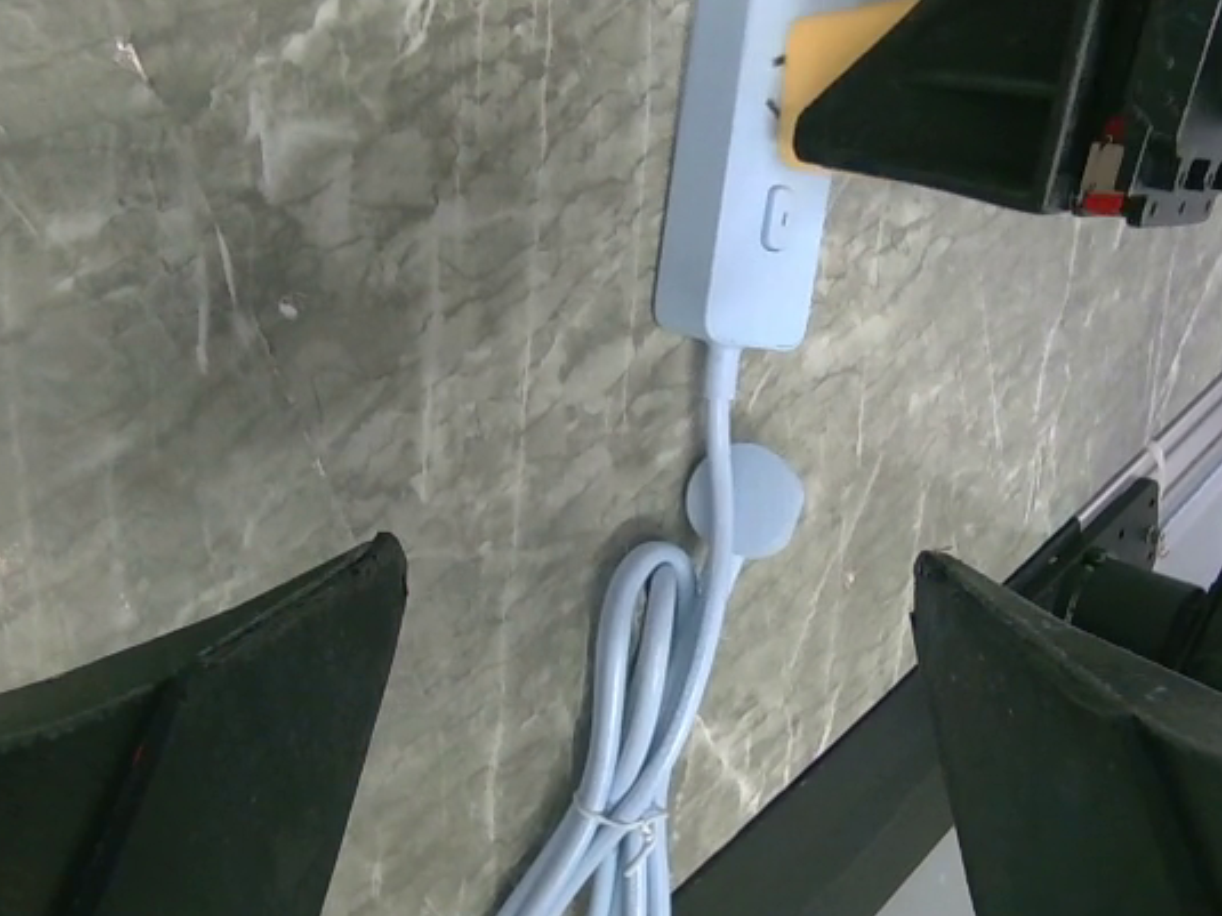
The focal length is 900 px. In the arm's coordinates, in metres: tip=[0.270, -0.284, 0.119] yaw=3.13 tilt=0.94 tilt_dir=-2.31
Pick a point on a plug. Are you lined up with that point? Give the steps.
Plug: at (843, 44)
Where the gripper would land if lowered vertically: (386, 453)
Offset right in the image ~ 0.106 m
Offset up in the image ~ 0.104 m
Image right, in the arm's axes = (cos(yaw), sin(yaw)) = (cos(3.13), sin(3.13)) = (-1.000, 0.012)
Image up, in the arm's axes = (-sin(yaw), cos(yaw)) = (-0.012, -1.000)
Move = offset right * image right + offset up * image up = 0.106 * (-1.000, 0.012) + 0.104 * (-0.012, -1.000) = (-0.107, -0.103) m
Goal = tip + move = (0.270, -0.284) + (-0.107, -0.103) = (0.163, -0.387) m
Length of the move = sqrt((-0.107)**2 + (-0.103)**2) = 0.149 m
Lined up (within 0.02 m)? 0.149 >= 0.02, so no
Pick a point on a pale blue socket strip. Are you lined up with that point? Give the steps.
Pale blue socket strip: at (752, 158)
Where the gripper would land if lowered vertically: (386, 453)
Offset right in the image ~ 0.099 m
Offset up in the image ~ 0.077 m
Image right, in the arm's axes = (cos(yaw), sin(yaw)) = (cos(3.13), sin(3.13)) = (-1.000, 0.012)
Image up, in the arm's axes = (-sin(yaw), cos(yaw)) = (-0.012, -1.000)
Move = offset right * image right + offset up * image up = 0.099 * (-1.000, 0.012) + 0.077 * (-0.012, -1.000) = (-0.100, -0.076) m
Goal = tip + move = (0.270, -0.284) + (-0.100, -0.076) = (0.170, -0.360) m
Length of the move = sqrt((-0.100)**2 + (-0.076)**2) = 0.126 m
Lined up (within 0.02 m)? 0.126 >= 0.02, so no
